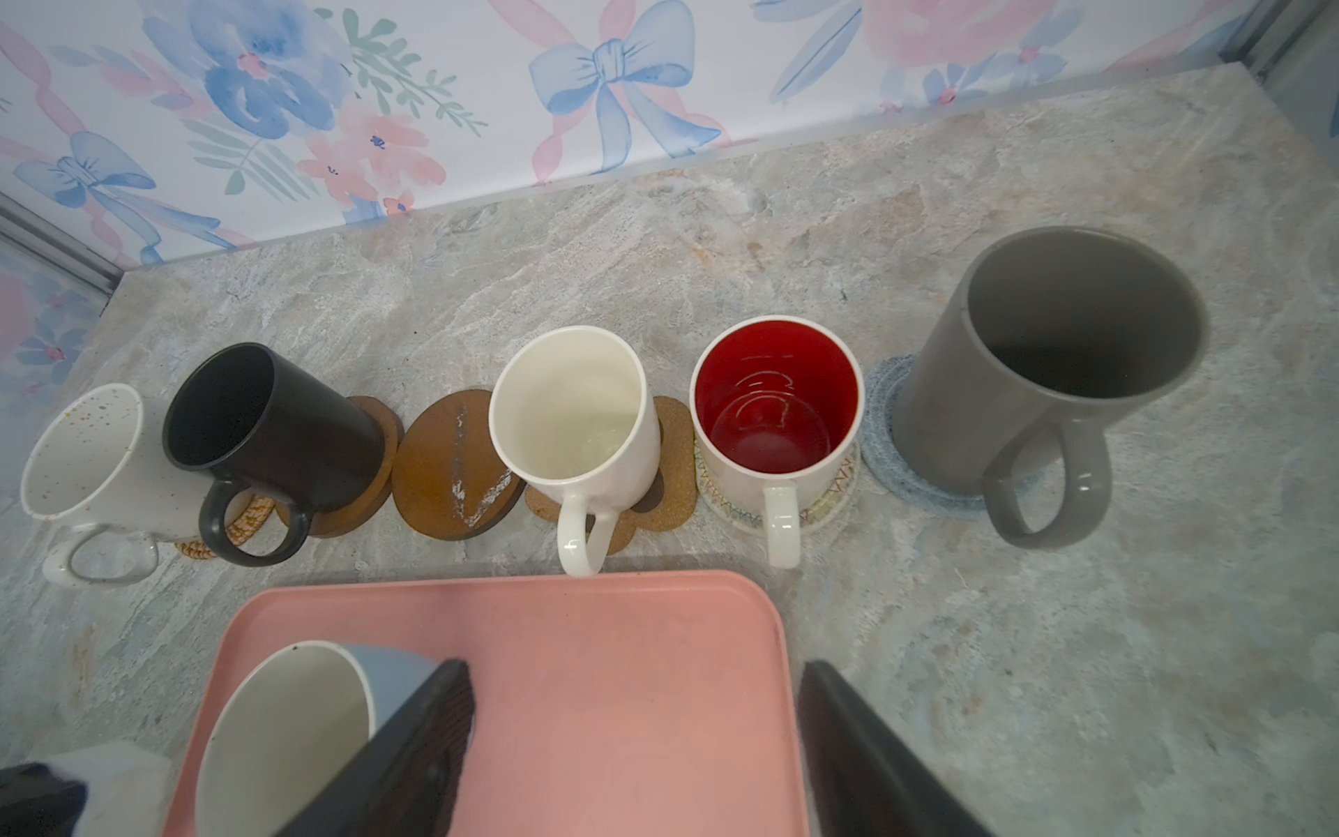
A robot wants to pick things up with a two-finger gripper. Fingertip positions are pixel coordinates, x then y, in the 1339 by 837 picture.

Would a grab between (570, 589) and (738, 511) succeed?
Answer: No

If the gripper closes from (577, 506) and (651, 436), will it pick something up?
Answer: No

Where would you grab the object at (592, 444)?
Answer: [[529, 500], [669, 406]]

